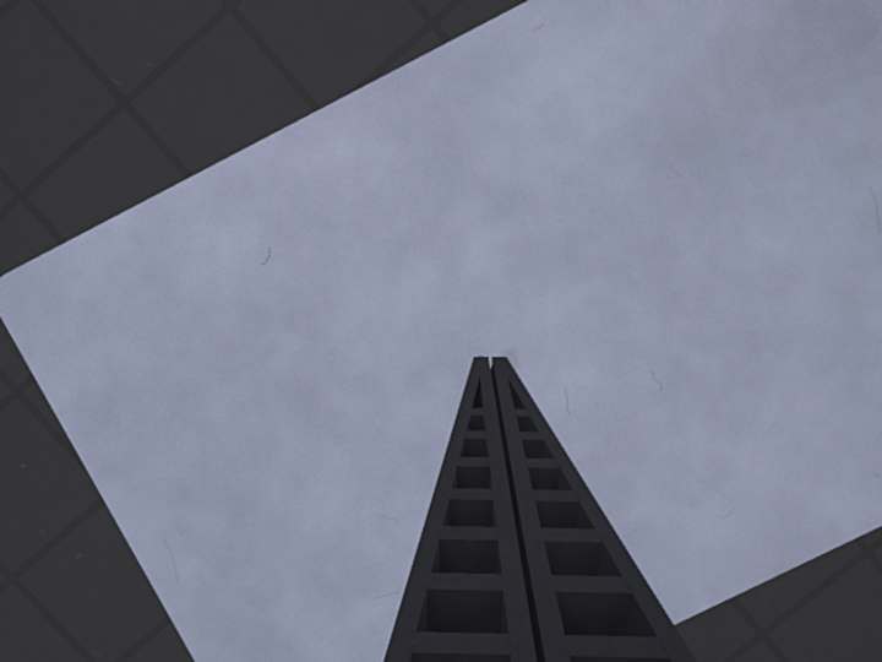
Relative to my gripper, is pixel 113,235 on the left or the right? Confirmed: left.
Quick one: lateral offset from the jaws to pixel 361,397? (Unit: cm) Looks like 4 centimetres to the left.
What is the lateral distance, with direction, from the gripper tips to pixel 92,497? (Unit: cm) From here, 15 centimetres to the left.
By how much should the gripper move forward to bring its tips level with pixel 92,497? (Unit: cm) Still 6 centimetres.
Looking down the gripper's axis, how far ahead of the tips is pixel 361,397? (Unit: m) 0.08 metres or so.
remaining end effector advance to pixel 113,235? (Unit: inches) 4 inches along the approach axis.
